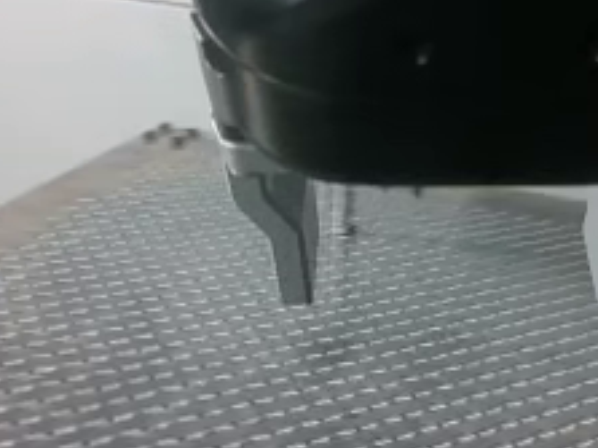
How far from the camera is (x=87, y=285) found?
1.826 feet

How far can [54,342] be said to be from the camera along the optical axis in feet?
1.62

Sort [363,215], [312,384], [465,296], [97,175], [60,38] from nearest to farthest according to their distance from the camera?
1. [312,384]
2. [465,296]
3. [363,215]
4. [97,175]
5. [60,38]

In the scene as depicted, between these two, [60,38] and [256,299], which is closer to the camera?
[256,299]

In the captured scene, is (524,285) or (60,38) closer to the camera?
(524,285)

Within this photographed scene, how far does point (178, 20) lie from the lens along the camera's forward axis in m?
1.32

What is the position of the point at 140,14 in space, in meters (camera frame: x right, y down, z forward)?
(-0.246, -0.329, 1.342)

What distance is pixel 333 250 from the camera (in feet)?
2.01

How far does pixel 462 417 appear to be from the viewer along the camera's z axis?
434mm

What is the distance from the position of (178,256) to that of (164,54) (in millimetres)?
820

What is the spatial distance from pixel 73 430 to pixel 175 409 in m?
0.05

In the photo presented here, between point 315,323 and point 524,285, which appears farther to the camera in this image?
point 524,285

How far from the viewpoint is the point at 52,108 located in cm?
148.0

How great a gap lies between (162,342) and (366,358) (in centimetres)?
12.2

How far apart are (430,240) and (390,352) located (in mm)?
169

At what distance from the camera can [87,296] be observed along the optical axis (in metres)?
0.54

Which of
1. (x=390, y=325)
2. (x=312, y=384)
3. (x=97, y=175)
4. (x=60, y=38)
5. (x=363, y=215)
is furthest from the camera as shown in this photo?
(x=60, y=38)

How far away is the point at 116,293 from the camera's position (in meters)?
0.55

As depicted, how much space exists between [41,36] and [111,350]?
3.490 ft

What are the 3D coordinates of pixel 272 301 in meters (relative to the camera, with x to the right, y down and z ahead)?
(-0.018, 0.052, 0.543)

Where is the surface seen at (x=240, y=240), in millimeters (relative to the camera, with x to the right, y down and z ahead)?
(-44, 12, 626)

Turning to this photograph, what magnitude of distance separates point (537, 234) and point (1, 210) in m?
0.42

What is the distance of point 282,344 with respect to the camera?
0.50 meters
